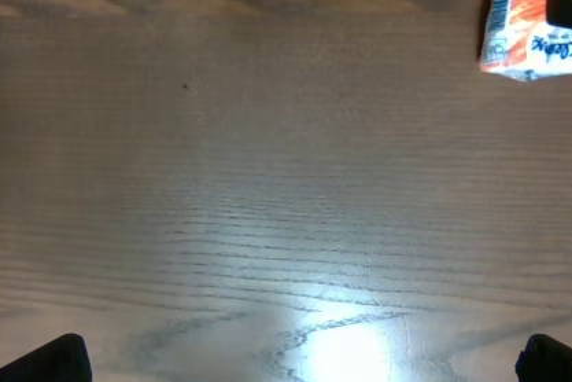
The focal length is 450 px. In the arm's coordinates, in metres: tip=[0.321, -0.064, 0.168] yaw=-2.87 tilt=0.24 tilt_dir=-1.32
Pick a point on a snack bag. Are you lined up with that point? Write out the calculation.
Snack bag: pixel (532, 50)
Where the gripper would land: (296, 196)
Error right in the picture ≈ 0.123 m
Error up in the picture ≈ 0.083 m
Picture right, in the arm's axes = (cos(yaw), sin(yaw)) = (cos(-2.87), sin(-2.87)) = (-0.963, -0.268)
Picture up, in the arm's axes = (-sin(yaw), cos(yaw)) = (0.268, -0.963)
Move = error right × picture right + error up × picture up = 0.123 × (-0.963, -0.268) + 0.083 × (0.268, -0.963) = (-0.096, -0.113) m
New position = tip + move = (0.321, -0.064) + (-0.096, -0.113) = (0.225, -0.177) m
Length of the move = √((-0.096)² + (-0.113)²) = 0.148 m
Lined up (within 0.02 m)? 0.148 ≥ 0.02, so no
